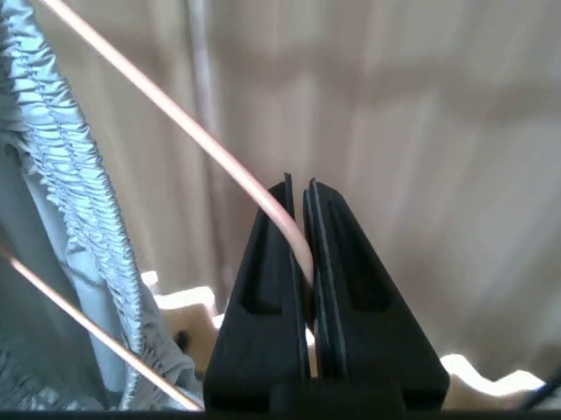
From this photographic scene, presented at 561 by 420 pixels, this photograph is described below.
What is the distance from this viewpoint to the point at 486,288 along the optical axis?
33.08 inches

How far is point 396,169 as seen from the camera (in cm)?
66.2

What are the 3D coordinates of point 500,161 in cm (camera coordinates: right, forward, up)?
(35.6, 61.5, 7.9)

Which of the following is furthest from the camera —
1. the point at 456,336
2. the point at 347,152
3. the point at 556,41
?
the point at 456,336

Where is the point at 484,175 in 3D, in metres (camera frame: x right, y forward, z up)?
(0.343, 0.639, 0.058)

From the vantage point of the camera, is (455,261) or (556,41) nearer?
(556,41)

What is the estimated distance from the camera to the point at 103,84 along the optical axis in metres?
0.63

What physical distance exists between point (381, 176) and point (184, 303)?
2.324 ft

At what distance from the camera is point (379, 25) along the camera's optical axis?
49.9cm

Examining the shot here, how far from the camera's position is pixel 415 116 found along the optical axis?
58.3 cm

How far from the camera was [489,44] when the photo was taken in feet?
1.61

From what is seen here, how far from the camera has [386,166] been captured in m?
0.66

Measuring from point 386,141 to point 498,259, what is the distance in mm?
370

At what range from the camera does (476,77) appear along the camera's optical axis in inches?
20.71

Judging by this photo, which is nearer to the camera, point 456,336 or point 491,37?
point 491,37

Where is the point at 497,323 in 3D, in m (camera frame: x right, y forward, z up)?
(0.515, 0.902, -0.270)

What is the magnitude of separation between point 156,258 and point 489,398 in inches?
36.35

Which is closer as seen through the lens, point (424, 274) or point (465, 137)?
point (465, 137)

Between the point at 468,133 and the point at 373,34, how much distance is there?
218 mm

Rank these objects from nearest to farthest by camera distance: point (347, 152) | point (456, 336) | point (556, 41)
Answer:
point (556, 41)
point (347, 152)
point (456, 336)

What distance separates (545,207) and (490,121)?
8.33 inches

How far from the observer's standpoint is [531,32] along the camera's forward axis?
473 mm

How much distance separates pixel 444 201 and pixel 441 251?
0.14m
